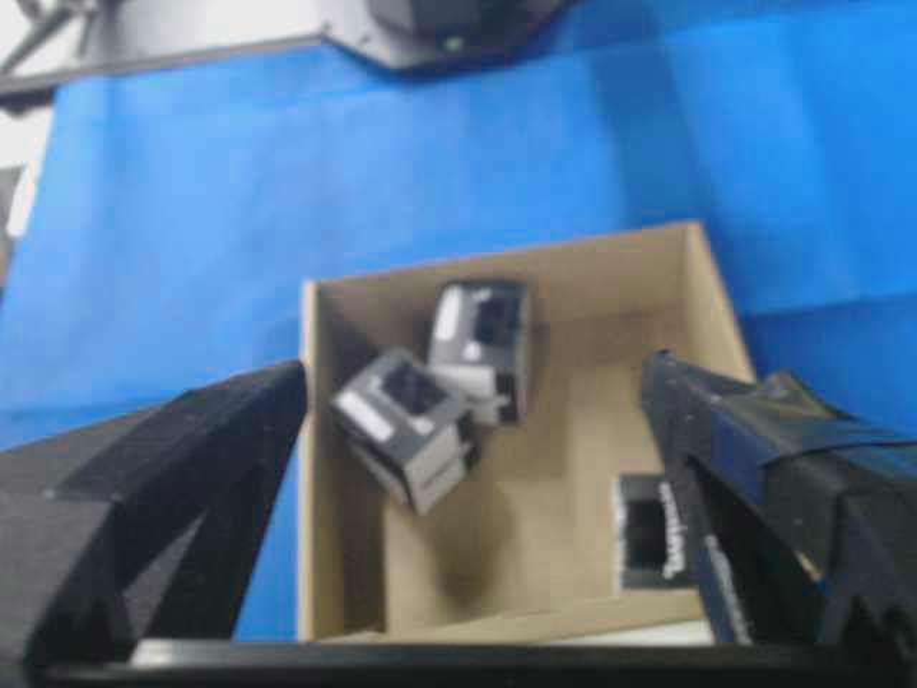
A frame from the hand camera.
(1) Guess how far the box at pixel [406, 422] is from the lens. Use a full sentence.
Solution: Along the camera's viewing axis, the box at pixel [406, 422] is 46.3 cm out.
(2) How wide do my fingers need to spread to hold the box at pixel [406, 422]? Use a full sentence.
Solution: The width across the box at pixel [406, 422] works out to 8.0 cm.
